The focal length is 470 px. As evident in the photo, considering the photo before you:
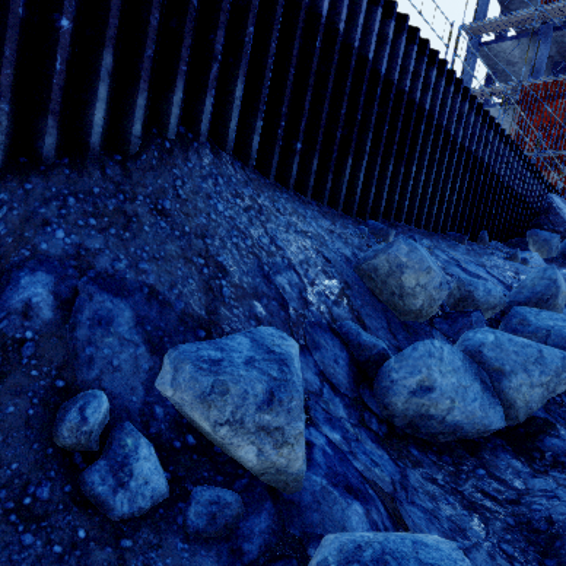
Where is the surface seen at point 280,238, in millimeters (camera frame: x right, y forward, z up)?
(-64, 5978, 544)

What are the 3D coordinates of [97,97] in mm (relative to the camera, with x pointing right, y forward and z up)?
(-2065, 5047, 2040)

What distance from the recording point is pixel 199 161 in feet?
19.7

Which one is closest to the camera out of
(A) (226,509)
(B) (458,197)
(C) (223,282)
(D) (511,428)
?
(A) (226,509)

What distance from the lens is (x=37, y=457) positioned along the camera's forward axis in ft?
8.55

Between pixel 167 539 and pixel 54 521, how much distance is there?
637mm

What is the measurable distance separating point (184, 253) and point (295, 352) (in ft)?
6.29

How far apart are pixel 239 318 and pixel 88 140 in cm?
265

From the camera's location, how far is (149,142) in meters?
5.63

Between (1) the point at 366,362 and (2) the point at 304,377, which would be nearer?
(2) the point at 304,377

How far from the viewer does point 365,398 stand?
15.5ft

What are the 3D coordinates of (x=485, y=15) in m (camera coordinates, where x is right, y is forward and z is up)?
(12.50, 33.22, 16.91)

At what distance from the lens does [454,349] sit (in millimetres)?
5144

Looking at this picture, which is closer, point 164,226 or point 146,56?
point 164,226

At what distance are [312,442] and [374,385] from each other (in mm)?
1587

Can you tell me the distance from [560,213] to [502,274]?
9818 mm

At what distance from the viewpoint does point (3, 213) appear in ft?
13.1

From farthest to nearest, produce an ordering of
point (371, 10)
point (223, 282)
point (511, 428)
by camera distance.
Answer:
point (371, 10)
point (511, 428)
point (223, 282)

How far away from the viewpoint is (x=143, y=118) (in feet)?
18.3

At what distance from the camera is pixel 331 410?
4.24m

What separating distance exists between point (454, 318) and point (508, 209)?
10.5 meters

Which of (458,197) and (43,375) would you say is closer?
(43,375)

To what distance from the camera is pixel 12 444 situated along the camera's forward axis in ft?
8.56
